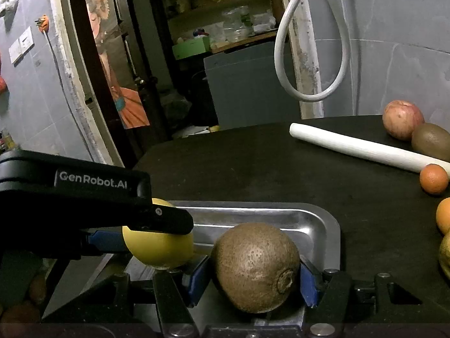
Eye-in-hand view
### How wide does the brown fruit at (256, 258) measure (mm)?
About 45 millimeters across.

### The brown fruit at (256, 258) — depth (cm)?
11.7 centimeters from the camera.

